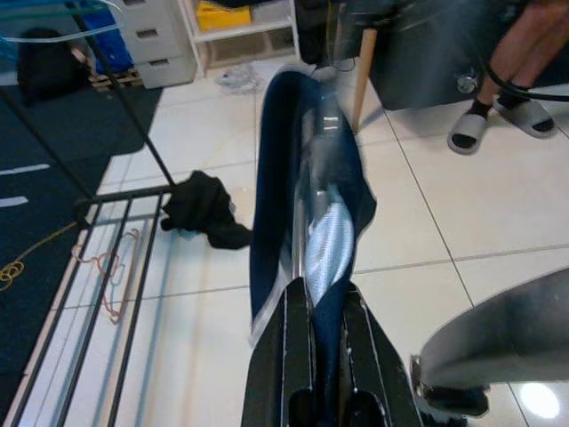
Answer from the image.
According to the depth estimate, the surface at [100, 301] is 36.2 inches from the camera.
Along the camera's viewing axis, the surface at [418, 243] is 41.5 inches out.
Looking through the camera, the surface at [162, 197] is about 45.3 inches away.
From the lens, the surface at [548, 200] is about 43.0 inches away.
